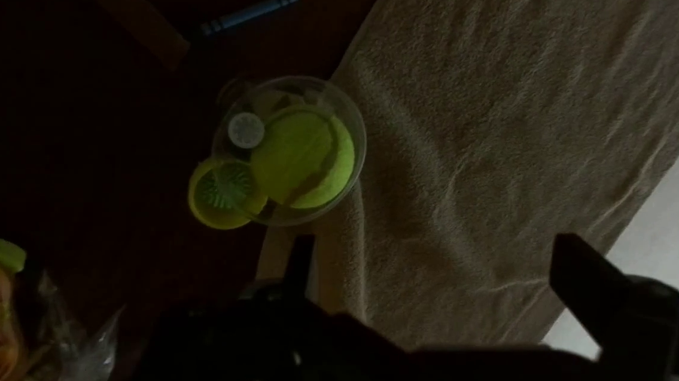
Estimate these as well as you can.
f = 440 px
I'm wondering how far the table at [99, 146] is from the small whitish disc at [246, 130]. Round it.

15 centimeters

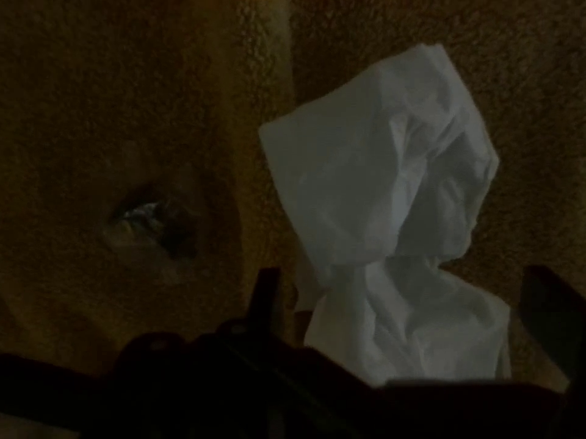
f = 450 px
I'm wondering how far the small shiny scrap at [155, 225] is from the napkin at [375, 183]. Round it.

9 centimeters

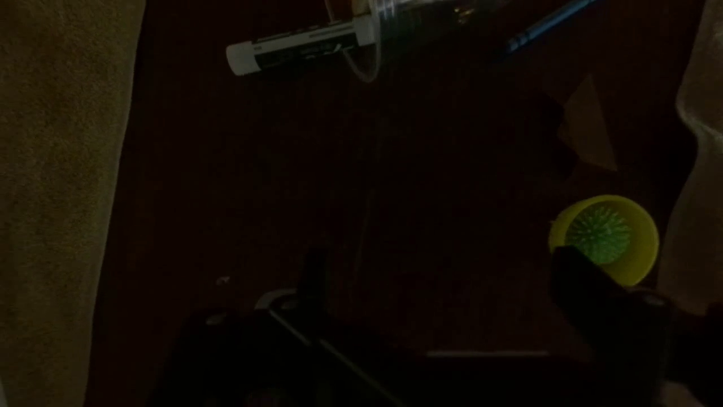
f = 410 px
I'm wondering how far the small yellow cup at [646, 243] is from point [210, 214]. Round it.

28 centimeters

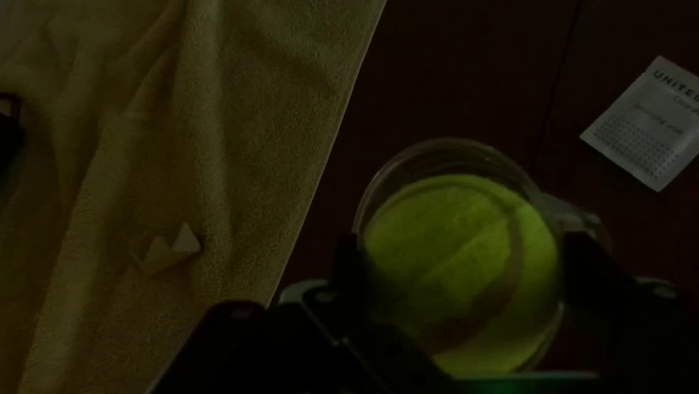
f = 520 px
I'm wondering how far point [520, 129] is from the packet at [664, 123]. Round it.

9 centimeters

